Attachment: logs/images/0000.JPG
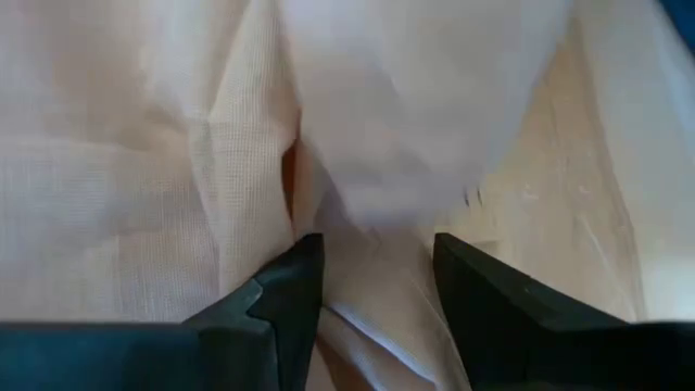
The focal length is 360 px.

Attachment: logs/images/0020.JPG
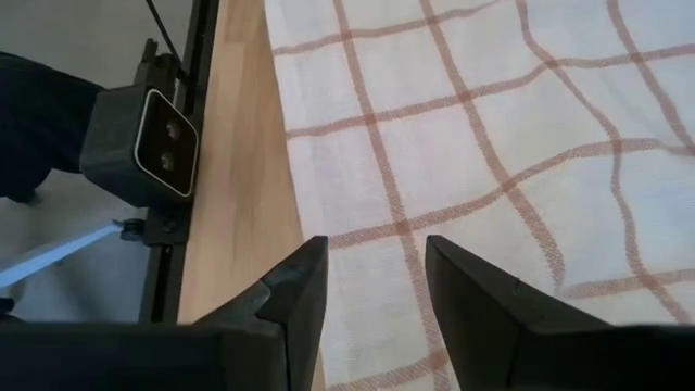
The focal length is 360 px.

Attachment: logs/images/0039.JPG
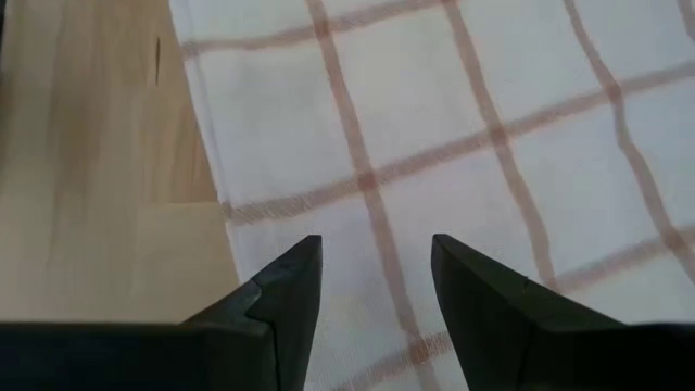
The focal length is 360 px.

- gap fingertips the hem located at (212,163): 70 millimeters
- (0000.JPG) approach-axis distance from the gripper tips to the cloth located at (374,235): 9 millimeters
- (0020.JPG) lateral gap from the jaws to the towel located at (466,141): Right by 54 millimeters
